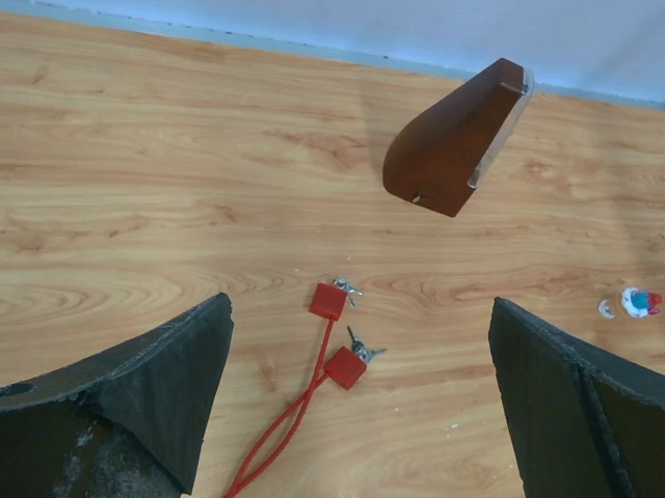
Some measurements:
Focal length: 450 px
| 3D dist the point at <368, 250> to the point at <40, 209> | 0.338m. |
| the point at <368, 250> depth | 0.532m. |
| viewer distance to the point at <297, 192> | 0.537m. |
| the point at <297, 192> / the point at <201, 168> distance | 0.111m. |
